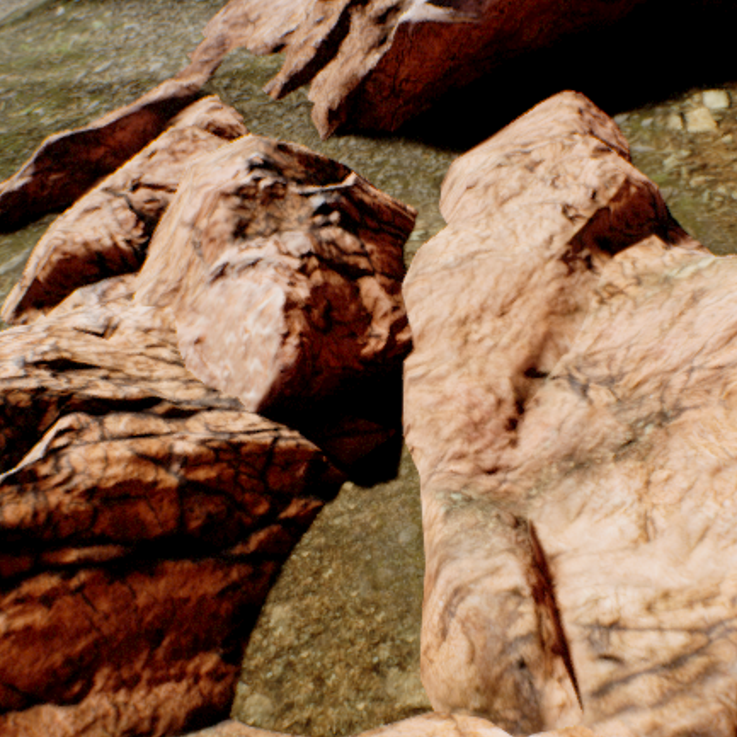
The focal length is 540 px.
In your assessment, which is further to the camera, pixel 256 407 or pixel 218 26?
pixel 218 26

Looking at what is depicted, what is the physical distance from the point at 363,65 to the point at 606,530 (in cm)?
3137

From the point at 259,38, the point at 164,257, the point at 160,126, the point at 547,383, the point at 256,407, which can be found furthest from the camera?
the point at 259,38

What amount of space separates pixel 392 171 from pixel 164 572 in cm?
2550

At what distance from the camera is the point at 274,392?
775 inches

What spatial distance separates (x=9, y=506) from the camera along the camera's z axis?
586 inches

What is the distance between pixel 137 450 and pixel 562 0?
122 ft

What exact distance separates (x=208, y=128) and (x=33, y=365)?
75.6 feet

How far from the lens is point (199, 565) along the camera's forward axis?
53.3 ft

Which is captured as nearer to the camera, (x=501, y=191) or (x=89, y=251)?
(x=501, y=191)

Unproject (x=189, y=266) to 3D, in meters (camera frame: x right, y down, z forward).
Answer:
(-7.72, -4.39, 24.81)

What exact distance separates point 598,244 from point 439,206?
33.7 ft

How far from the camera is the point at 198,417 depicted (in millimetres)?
19163

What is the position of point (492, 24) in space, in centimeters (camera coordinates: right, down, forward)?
(757, -2049, 3337)

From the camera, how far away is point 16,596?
14.2 m

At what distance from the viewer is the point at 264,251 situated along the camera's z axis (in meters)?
22.1

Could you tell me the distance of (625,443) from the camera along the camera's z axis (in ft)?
51.9

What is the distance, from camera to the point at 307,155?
27.1 m

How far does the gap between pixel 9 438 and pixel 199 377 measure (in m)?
6.81

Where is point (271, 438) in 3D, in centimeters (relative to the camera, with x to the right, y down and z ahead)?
(-323, 242, 1866)

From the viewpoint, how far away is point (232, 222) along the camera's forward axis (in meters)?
23.4

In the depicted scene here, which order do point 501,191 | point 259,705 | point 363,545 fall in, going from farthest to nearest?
point 501,191, point 363,545, point 259,705

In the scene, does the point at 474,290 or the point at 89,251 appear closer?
the point at 474,290
